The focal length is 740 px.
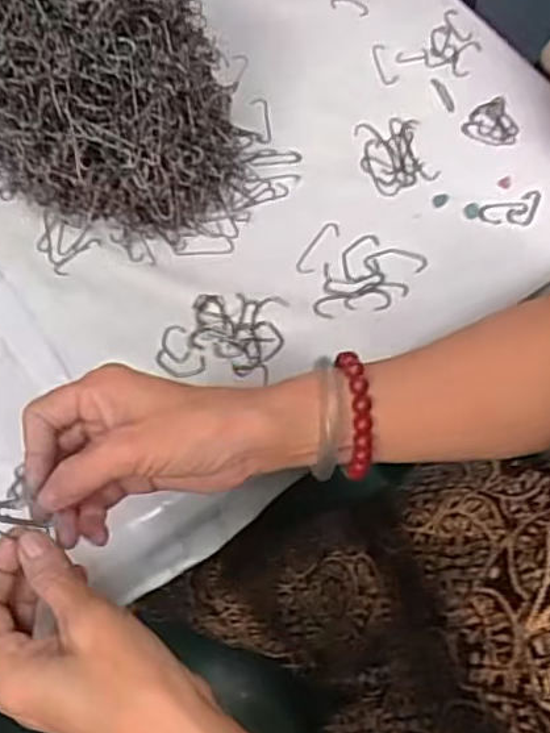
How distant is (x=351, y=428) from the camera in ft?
1.217

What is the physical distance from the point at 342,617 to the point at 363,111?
0.404 m

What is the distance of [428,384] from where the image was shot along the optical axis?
37.8 centimetres

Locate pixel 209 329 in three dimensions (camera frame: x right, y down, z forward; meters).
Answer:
(-0.045, -0.023, 0.507)

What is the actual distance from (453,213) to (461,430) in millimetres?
233

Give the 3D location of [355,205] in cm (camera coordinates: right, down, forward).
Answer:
(5.8, -11.6, 56.4)

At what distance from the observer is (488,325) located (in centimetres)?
38.8

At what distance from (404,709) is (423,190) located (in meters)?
0.369

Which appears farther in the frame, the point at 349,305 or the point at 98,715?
the point at 349,305

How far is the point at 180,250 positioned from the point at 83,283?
73 mm

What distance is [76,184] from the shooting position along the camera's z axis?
19.63 inches

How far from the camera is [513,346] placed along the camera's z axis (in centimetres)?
38.2

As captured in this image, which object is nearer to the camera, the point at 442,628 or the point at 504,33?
the point at 442,628

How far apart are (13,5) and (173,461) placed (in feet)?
0.991

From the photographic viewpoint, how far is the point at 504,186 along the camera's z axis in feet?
1.896

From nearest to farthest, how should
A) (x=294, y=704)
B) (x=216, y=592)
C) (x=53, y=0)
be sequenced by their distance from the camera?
(x=53, y=0), (x=216, y=592), (x=294, y=704)

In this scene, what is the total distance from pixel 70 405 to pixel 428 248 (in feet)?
0.990

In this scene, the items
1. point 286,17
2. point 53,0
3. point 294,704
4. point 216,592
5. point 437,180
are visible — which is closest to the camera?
point 53,0

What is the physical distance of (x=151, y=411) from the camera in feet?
1.140

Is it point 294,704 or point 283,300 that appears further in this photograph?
point 294,704

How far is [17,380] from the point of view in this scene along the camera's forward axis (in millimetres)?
485

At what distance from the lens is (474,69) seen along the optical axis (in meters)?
0.629

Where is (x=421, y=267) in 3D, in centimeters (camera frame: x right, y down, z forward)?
(10.3, -6.8, 54.0)
